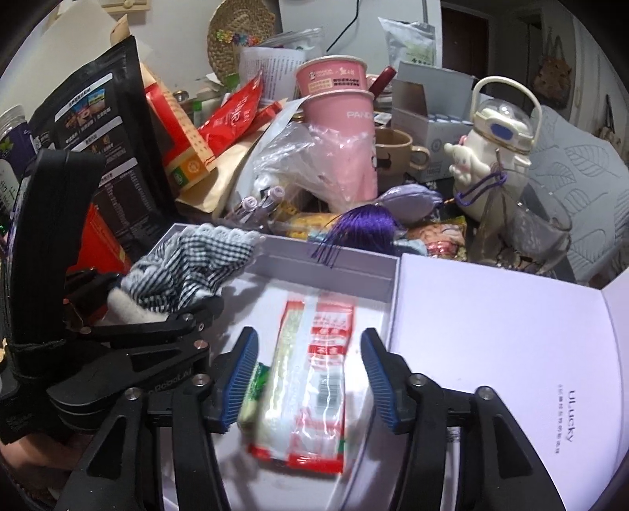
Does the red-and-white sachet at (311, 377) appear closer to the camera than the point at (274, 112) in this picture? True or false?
True.
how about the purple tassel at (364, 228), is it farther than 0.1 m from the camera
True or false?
True.
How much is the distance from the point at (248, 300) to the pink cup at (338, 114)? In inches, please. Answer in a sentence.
The point at (248, 300) and the pink cup at (338, 114) are 7.9 in apart.
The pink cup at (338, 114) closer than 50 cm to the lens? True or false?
True.
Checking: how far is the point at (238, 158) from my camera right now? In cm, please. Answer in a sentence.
The distance from the camera to the point at (238, 158) is 24.3 cm.
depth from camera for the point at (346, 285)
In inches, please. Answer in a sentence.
The depth of the point at (346, 285) is 7.9 in.
